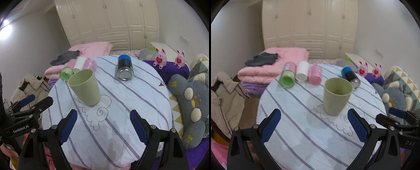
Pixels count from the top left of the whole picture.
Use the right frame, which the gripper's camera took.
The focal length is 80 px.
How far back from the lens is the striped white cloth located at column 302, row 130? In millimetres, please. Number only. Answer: 202
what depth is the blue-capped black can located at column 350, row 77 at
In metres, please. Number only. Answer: 0.325
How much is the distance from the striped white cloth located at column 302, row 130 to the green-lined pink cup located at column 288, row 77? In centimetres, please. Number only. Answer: 21.3
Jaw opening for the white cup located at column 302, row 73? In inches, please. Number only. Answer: 2.1
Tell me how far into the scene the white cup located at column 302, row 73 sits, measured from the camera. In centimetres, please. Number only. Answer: 33.9
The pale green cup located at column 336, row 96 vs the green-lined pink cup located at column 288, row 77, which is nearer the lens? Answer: pale green cup
